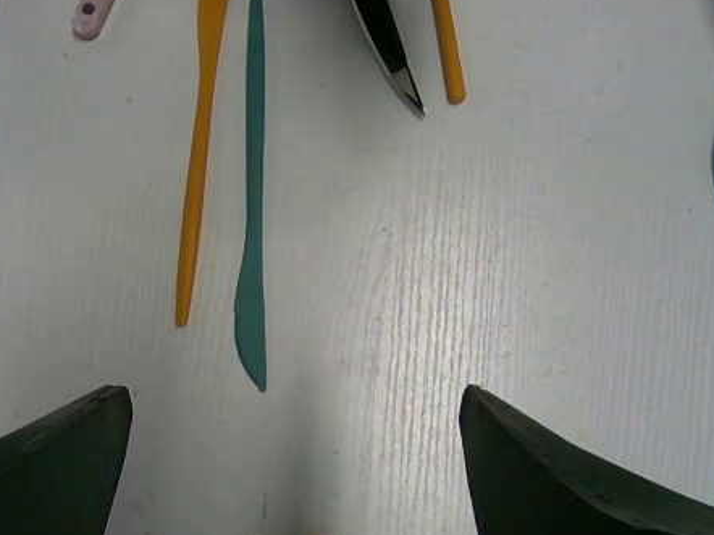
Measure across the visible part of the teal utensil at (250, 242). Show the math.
True size ≈ 17.6 cm
Edge pixels: (250, 10), (250, 377)
Size in pixels = 377 - 10 = 367 px
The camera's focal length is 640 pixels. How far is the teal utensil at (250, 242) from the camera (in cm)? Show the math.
Distance from the camera = focal length * true size / size in pixels = 640 * 17.6 / 367 = 30.7 cm
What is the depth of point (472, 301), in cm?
29.5
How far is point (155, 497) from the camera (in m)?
0.28
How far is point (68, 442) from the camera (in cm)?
11.4
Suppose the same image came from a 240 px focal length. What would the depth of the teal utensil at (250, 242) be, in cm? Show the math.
Distance from the camera = focal length * true size / size in pixels = 240 * 17.6 / 367 = 11.5 cm
